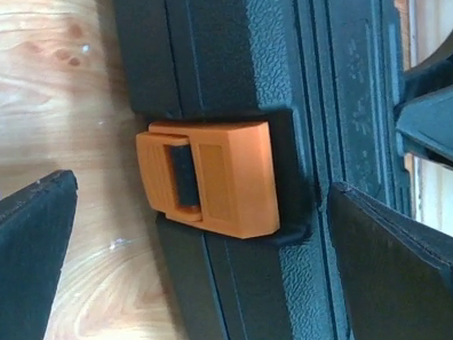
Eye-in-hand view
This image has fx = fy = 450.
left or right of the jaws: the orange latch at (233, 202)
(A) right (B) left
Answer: (A)
